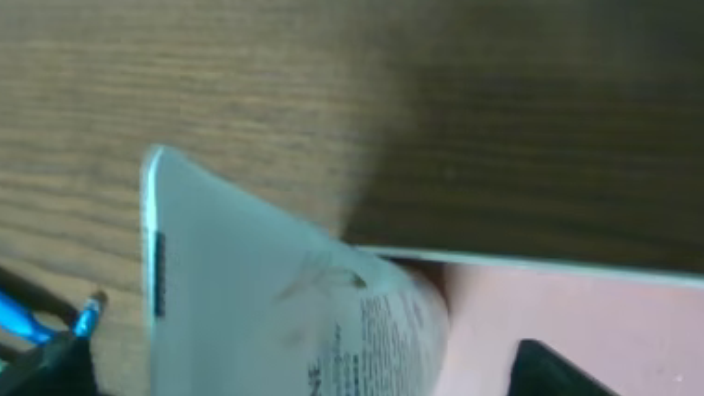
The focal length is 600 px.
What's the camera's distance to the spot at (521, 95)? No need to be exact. 10 inches
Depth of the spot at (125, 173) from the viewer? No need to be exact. 11 inches
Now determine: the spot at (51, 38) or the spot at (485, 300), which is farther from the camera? the spot at (51, 38)
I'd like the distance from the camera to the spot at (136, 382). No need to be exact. 11 inches
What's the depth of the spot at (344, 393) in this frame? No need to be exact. 4 inches
